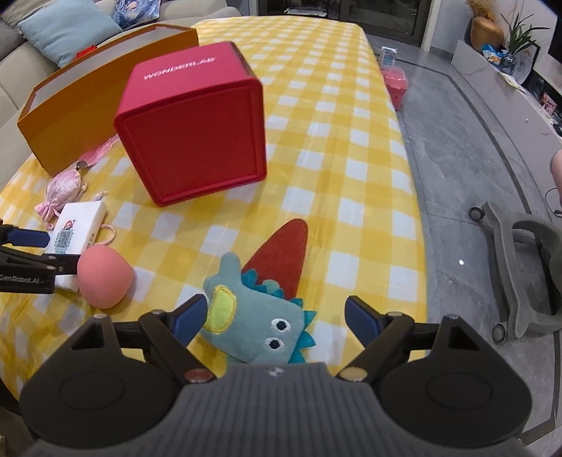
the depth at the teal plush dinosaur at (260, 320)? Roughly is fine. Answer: roughly 16 cm
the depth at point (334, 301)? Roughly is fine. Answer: roughly 19 cm
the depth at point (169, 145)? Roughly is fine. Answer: roughly 19 cm
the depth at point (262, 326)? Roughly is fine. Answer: roughly 15 cm
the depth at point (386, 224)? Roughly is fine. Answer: roughly 23 cm
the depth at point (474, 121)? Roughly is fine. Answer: roughly 107 cm
